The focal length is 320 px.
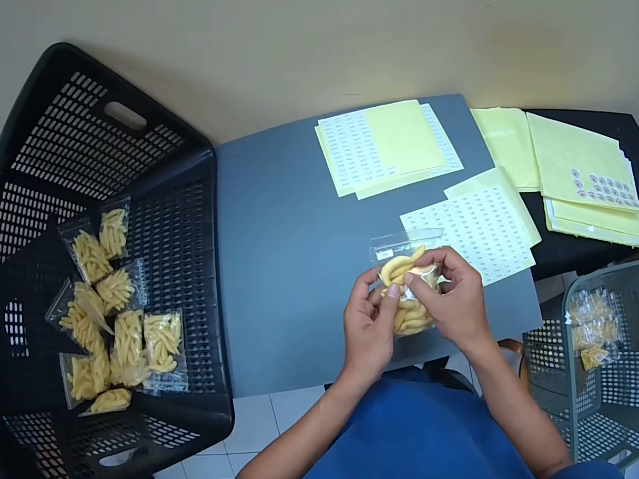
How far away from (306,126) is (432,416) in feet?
1.794

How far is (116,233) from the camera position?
59.9cm

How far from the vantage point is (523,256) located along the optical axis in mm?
486

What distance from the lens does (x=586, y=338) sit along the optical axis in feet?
2.354

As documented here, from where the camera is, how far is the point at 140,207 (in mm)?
618

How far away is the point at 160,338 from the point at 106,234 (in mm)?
275

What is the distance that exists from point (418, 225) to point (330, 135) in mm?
239

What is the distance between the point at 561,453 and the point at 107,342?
0.806m

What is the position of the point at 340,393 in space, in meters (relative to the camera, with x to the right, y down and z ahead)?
(0.022, 0.177, 0.345)

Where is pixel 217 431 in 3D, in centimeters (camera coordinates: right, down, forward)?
(-17.4, 30.5, 44.0)

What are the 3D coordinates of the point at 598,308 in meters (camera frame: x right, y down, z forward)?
(0.878, 0.188, 0.721)

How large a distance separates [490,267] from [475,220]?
0.281 ft

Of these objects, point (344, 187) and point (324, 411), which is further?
point (344, 187)

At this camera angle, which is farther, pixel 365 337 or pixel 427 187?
pixel 427 187

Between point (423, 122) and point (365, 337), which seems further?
point (423, 122)

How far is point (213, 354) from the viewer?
518 millimetres

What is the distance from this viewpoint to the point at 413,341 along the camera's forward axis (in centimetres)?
48.1

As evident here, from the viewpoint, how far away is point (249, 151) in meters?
0.624

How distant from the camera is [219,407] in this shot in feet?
1.568

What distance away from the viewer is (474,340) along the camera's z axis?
0.322 metres

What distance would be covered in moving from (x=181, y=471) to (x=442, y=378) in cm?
141.8
